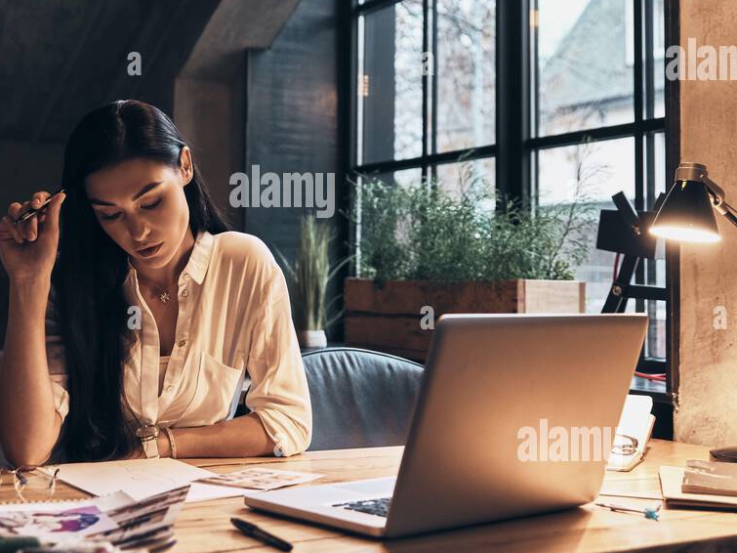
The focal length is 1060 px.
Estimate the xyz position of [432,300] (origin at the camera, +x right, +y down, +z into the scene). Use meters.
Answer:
(0.21, 0.08, 3.50)

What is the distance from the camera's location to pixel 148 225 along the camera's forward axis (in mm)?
2057

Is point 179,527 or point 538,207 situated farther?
point 538,207

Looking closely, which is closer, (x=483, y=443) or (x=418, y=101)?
(x=483, y=443)

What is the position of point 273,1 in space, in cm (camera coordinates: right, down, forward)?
(-44, -127, 482)

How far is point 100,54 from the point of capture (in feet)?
18.3

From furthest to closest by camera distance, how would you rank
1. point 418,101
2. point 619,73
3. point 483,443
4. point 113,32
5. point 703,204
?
1. point 113,32
2. point 418,101
3. point 619,73
4. point 703,204
5. point 483,443

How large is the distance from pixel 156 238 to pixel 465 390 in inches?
39.5

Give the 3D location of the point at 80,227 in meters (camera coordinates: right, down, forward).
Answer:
(-0.60, -0.10, 2.16)

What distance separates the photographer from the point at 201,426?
6.62 feet

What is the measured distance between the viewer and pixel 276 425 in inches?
80.7

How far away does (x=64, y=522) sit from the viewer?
122 centimetres

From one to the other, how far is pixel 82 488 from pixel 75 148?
78 centimetres

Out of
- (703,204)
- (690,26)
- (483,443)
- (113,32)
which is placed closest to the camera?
(483,443)

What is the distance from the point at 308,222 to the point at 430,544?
3399 mm

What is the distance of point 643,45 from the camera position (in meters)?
3.42

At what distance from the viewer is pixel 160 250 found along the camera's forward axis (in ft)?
6.91

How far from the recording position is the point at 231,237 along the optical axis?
230 cm

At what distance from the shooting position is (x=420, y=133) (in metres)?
4.56

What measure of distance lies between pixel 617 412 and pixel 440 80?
3.14 metres

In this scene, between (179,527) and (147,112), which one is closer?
(179,527)

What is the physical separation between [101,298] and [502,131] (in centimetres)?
224

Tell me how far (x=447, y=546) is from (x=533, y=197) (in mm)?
2725
